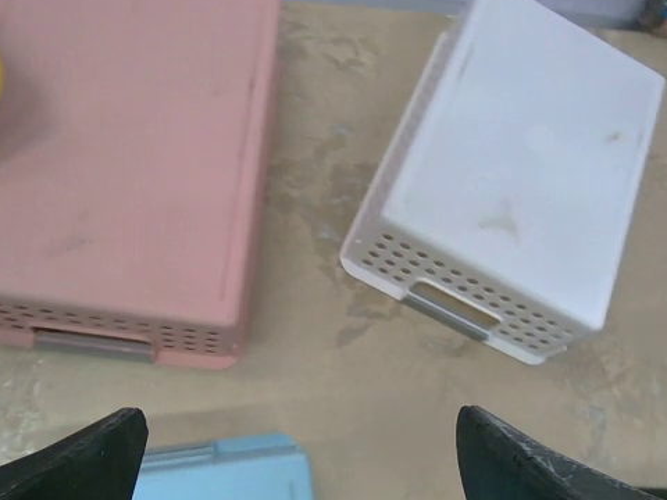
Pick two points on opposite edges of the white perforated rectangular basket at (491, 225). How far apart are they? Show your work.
Physical size ~ 28.7 cm
Edges: (453, 327), (589, 33)
Size in the image = sqrt((589 - 453)**2 + (327 - 33)**2) = 324 px
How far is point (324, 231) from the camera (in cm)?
46.2
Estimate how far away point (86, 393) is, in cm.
38.7
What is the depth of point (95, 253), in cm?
32.9
